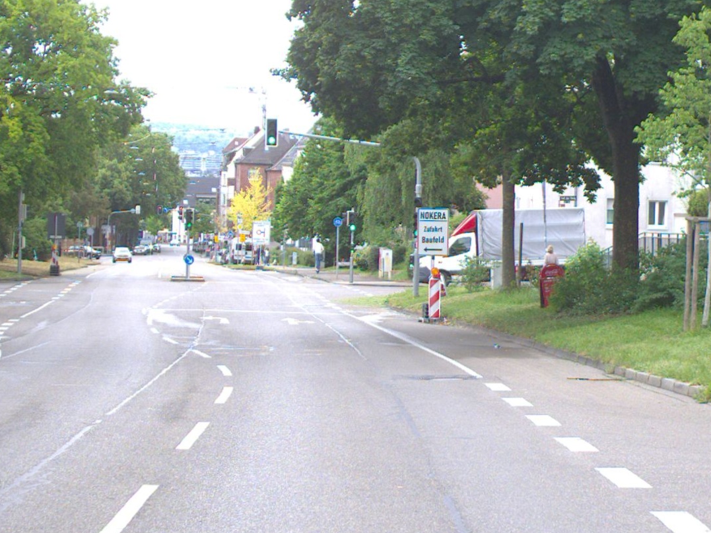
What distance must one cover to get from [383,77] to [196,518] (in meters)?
29.2

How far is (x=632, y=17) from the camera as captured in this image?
41973 millimetres

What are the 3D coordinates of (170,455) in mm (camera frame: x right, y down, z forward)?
(-1475, 1497, 18072)

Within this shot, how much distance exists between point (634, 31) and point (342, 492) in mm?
27455

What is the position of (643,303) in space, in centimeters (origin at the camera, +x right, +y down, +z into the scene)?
(572, 72, 4489)

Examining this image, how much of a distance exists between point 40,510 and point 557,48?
29.0 metres

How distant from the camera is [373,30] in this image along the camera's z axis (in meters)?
42.9

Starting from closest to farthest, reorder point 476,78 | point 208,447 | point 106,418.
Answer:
point 208,447 < point 106,418 < point 476,78

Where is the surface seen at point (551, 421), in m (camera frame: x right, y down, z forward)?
(1.91, 1.50, 22.04)

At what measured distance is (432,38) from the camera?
42.2 meters

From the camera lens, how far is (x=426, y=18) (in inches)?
1653

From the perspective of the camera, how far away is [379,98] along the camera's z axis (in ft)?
167

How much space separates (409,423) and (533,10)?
21295mm

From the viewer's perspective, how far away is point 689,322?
126 ft

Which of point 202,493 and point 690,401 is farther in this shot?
point 690,401

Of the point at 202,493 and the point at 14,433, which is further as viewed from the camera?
the point at 14,433

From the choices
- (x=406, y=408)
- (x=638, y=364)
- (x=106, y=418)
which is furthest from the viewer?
(x=638, y=364)

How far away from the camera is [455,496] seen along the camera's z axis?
49.7ft

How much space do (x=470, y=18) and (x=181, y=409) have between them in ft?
66.5

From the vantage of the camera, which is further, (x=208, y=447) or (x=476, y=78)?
(x=476, y=78)

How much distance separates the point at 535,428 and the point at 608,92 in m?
29.2

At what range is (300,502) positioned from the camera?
14835 millimetres

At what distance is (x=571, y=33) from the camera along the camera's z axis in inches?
1632
